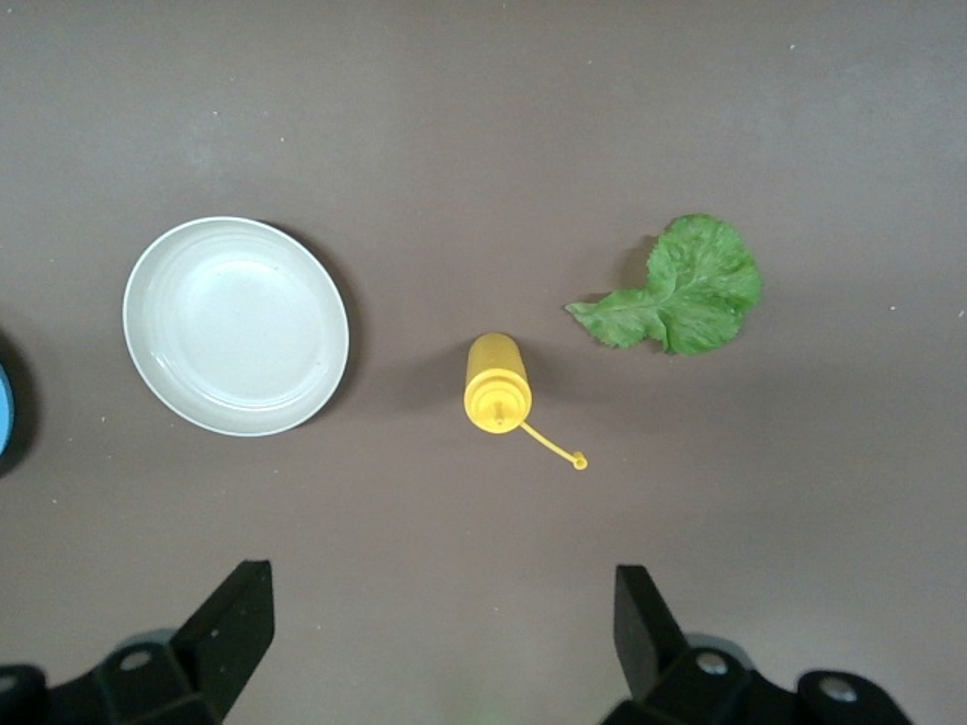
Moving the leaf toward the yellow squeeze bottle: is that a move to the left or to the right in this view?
left

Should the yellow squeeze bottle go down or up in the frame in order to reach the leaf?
up

